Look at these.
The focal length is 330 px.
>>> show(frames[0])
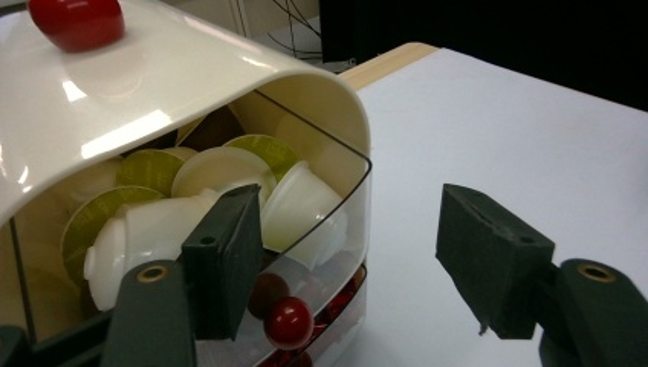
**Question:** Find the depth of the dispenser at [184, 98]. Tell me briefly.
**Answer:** Depth: 8.6 centimeters.

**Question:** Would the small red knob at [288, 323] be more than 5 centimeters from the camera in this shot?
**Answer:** yep

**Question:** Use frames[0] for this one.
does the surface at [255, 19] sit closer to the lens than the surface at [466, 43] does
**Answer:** nope

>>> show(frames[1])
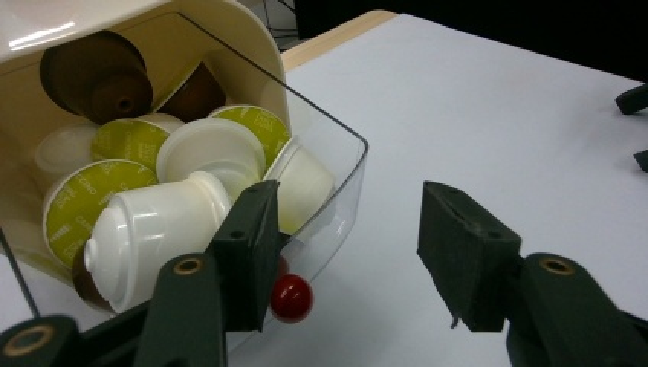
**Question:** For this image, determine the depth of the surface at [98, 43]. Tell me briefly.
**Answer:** That's 16.6 centimeters.

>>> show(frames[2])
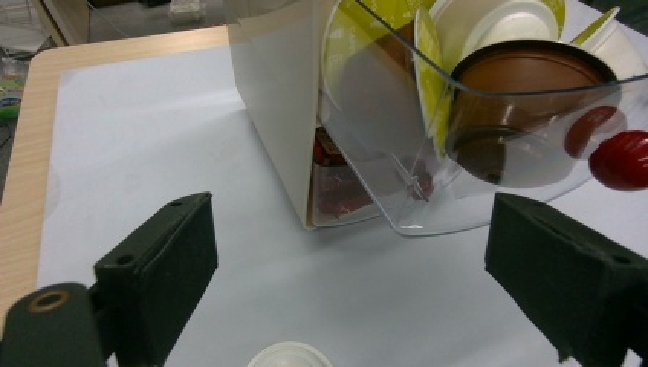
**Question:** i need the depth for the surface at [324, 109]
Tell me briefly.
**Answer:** Maybe 13.6 centimeters.

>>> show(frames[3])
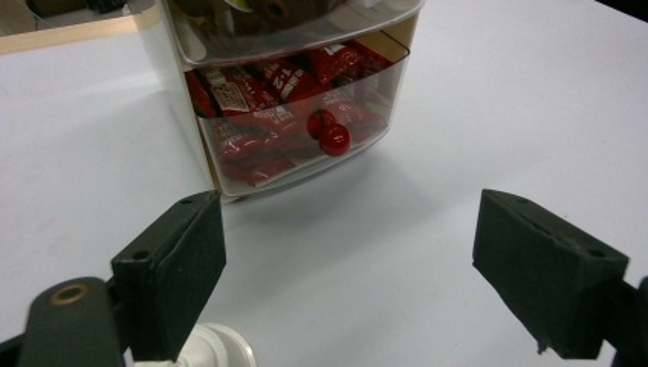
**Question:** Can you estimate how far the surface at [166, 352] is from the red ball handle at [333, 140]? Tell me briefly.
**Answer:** ~12.3 centimeters

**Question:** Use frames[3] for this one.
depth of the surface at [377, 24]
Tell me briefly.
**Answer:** I'd say 15.4 centimeters.

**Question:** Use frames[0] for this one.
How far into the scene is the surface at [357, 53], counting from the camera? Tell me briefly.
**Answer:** 158.2 centimeters or so.

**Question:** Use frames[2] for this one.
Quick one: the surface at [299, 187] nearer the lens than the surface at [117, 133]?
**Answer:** yep

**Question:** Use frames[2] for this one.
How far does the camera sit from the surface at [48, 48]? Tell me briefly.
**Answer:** It's roughly 143.4 centimeters from the lens.

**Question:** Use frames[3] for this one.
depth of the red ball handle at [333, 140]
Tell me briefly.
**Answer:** 17.0 centimeters or so.

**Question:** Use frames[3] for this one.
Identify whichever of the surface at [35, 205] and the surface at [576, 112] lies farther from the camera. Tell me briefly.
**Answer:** That would be the surface at [576, 112].

